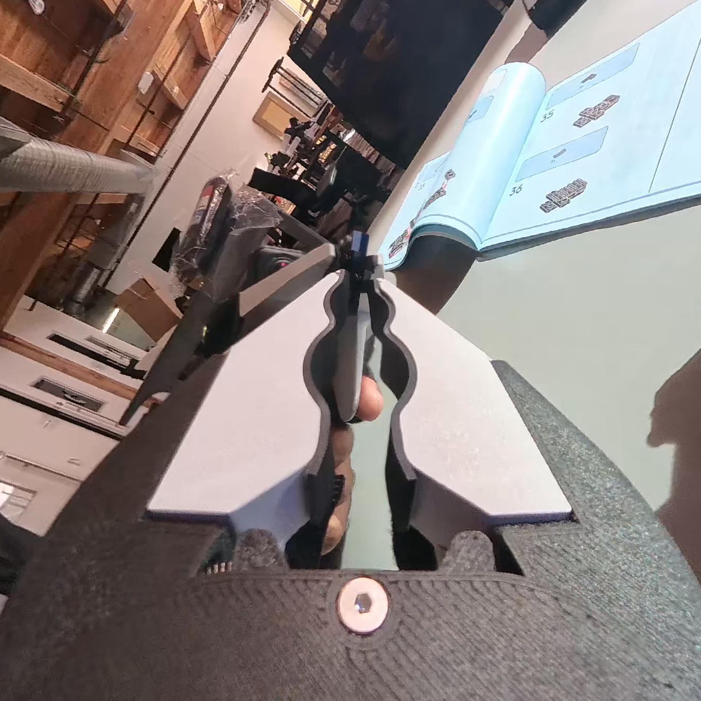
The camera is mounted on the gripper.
### Does the surface at (x=317, y=160) lie farther from the camera than the surface at (x=34, y=217)? Answer in JSON.
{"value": false}

### So how far away from us is the surface at (x=126, y=293) in this picture in millimetres? Answer in JSON.
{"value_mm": 2379}

### i need the depth for the surface at (x=412, y=424)
Answer in millimetres. Answer in JSON.
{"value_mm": 80}

### what is distance of the surface at (x=501, y=297) to the camera
Answer in millimetres. Answer in JSON.
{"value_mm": 217}

